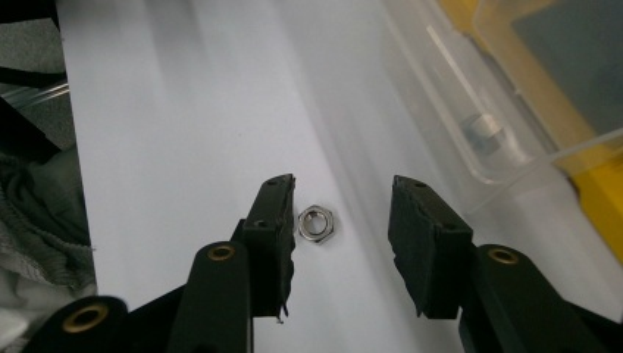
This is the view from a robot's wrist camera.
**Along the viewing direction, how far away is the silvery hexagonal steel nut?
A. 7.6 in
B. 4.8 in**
A

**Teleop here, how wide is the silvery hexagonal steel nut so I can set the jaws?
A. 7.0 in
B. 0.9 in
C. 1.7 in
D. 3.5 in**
B

